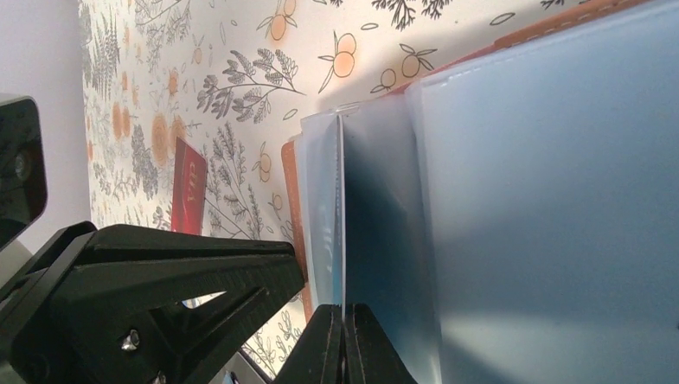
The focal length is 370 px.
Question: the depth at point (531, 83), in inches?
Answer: 2.4 in.

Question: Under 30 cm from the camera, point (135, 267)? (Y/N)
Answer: Y.

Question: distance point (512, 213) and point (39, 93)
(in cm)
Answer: 67.2 cm.

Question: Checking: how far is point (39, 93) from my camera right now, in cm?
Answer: 53.0 cm.

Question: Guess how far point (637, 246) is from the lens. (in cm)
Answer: 5.3 cm.

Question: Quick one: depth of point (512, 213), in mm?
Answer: 65 mm.

